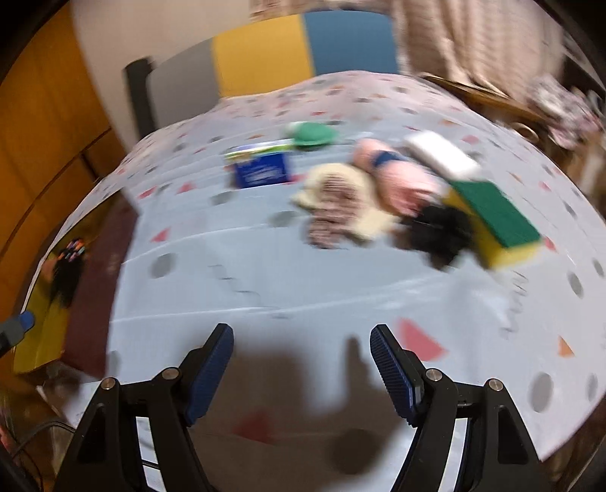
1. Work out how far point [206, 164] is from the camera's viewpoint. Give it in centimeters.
roughly 34.4 centimeters
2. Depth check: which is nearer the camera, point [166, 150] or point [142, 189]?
point [142, 189]
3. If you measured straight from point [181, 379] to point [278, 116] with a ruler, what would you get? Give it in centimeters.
roughly 67.5 centimeters
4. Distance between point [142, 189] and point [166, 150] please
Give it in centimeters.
roughly 20.8 centimeters
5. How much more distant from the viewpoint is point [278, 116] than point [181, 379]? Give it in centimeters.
roughly 49.4 centimeters
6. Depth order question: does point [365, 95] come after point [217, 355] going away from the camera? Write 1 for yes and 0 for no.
1
